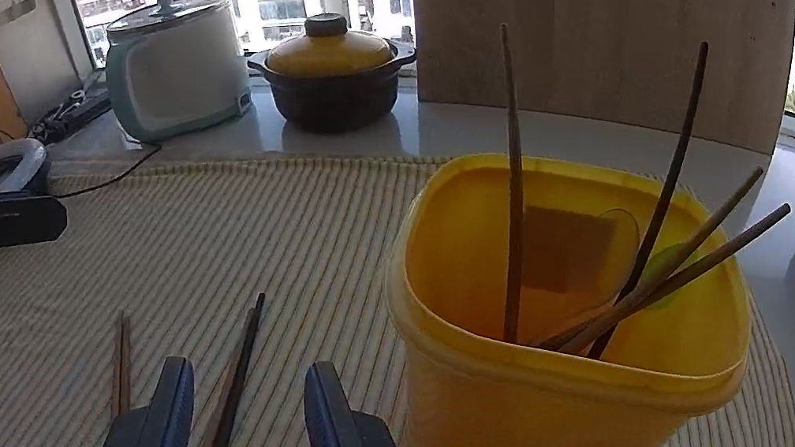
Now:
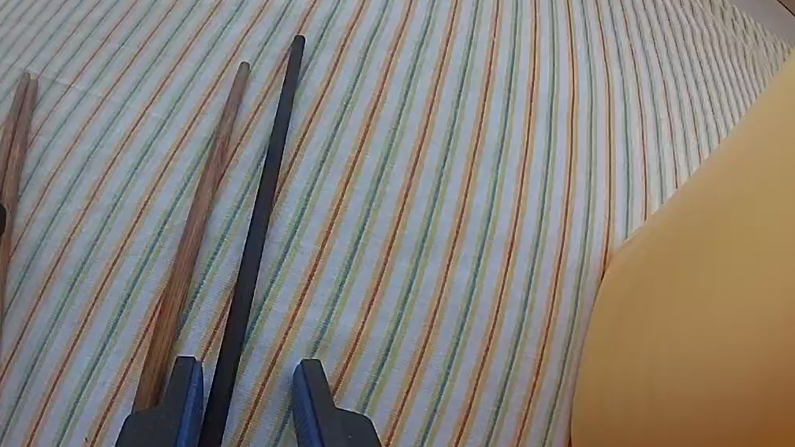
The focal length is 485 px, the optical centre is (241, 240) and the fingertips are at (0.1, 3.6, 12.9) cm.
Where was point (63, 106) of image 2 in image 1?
[148, 334]
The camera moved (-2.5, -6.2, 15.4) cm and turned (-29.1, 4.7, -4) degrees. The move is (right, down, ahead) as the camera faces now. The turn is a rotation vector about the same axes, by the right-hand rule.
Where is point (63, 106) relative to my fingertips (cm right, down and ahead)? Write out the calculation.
In image 1: (148, 334)
Lens distortion: too large to triangulate
Estimated depth ≈ 17.0 cm
Right of the camera ≈ -6.8 cm
Down from the camera ≈ -5.1 cm
Offset = (right, down, depth) - fingertips = (-6.8, -5.1, 17.0) - (0.1, 3.6, 12.9) = (-6.9, -8.7, 4.1) cm
Between the fingers? no
